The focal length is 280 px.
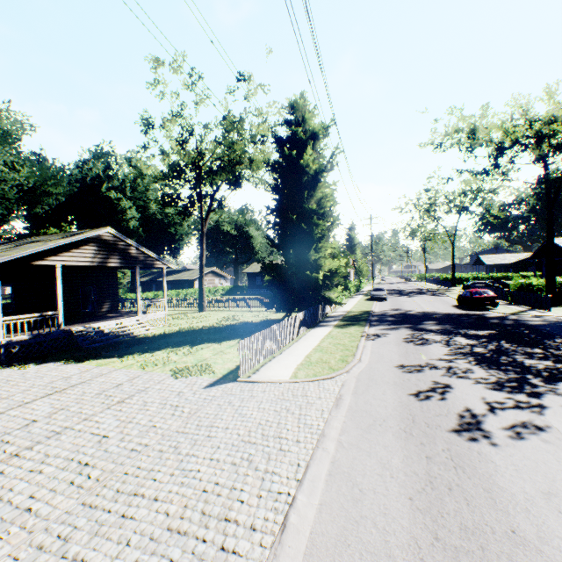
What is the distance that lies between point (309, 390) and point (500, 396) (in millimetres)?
5100

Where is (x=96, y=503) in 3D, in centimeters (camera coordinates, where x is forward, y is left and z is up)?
(437, 288, -346)

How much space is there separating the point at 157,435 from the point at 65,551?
2684 millimetres

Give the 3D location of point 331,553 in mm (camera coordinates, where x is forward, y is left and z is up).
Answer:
(3447, -619, -3345)

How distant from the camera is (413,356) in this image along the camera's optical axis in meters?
11.3

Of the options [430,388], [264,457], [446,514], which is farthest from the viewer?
[430,388]

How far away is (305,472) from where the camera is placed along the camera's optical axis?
4.86 metres

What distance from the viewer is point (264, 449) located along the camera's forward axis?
5520 mm

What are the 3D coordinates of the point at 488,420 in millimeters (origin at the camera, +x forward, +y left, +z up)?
(6359, -4700, -3150)

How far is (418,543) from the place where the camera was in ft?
11.6

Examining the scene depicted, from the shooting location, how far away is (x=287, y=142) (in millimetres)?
19859

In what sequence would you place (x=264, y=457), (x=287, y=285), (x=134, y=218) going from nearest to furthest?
(x=264, y=457)
(x=287, y=285)
(x=134, y=218)

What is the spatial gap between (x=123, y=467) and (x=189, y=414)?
2045 mm

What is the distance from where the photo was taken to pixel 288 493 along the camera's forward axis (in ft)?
14.5

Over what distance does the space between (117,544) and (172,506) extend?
76 centimetres

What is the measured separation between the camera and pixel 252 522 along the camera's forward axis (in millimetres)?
3875

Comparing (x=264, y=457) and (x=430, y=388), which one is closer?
(x=264, y=457)

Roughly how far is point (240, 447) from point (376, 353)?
812cm

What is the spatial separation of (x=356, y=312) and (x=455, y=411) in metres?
17.7

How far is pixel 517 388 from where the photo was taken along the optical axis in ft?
26.2

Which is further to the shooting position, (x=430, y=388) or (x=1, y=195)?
(x=1, y=195)

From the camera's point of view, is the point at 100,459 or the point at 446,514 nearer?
the point at 446,514

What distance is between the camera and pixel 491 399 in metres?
7.38
